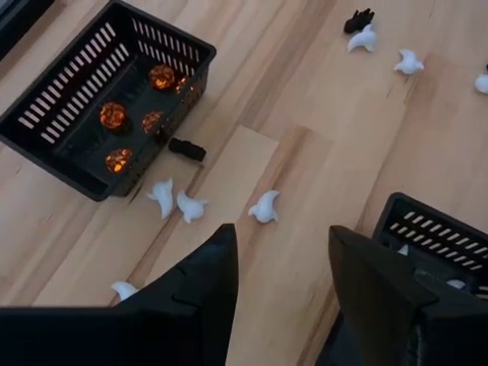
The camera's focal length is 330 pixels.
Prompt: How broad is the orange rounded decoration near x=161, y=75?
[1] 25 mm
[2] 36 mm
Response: 1

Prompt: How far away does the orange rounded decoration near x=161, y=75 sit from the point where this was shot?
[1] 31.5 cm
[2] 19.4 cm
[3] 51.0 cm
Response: 1

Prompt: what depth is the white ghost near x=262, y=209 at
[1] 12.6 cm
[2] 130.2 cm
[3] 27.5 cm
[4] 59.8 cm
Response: 3

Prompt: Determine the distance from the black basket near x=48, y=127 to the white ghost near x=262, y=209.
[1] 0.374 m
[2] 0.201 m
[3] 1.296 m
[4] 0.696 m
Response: 2

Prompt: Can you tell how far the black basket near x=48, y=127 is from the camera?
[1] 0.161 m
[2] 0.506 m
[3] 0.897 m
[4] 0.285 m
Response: 4

